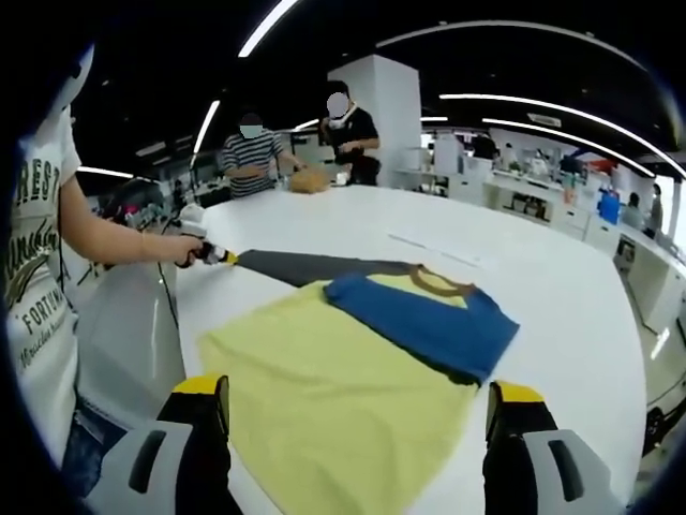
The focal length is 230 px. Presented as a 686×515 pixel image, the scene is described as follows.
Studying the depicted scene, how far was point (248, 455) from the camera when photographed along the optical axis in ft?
0.529

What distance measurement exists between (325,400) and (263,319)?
0.186 metres

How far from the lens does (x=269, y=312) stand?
364 millimetres

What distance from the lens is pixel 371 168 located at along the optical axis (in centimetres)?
165.4

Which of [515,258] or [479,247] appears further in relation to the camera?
[479,247]

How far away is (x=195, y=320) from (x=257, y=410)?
247 millimetres

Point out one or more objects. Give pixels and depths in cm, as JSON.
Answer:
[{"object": "brown neckline", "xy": [440, 282], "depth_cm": 40.5}]

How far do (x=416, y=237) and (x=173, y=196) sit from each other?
5.550 m

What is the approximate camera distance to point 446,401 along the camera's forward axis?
209mm

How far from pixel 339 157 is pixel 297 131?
420.6 centimetres

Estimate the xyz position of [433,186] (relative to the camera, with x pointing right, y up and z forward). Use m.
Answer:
(1.188, 1.373, 3.102)

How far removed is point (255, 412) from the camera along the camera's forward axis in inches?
8.21

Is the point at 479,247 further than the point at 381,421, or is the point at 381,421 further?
the point at 479,247

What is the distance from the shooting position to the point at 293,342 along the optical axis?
0.305 metres

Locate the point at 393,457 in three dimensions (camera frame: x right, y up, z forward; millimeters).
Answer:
(37, -171, 163)

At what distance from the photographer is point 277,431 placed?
0.190 metres

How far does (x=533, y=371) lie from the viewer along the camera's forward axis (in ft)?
0.707

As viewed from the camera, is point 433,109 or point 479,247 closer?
point 479,247
